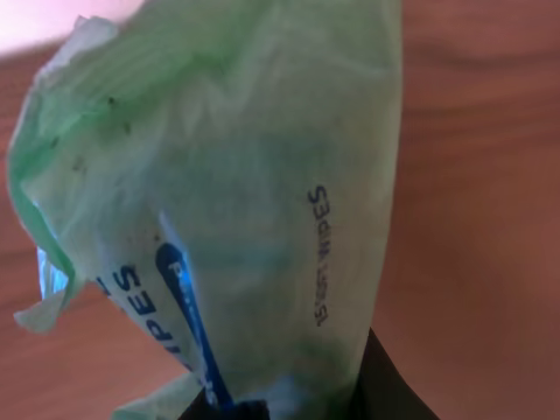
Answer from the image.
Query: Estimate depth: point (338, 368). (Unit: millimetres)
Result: I'd say 65 millimetres.
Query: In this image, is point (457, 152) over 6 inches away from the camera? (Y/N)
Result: Y
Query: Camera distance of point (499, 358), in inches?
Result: It's roughly 8 inches from the lens.
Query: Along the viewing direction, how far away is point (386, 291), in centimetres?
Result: Roughly 21 centimetres.
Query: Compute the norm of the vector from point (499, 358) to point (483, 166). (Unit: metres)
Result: Looks like 0.11 metres.
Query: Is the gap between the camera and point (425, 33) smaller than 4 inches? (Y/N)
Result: N
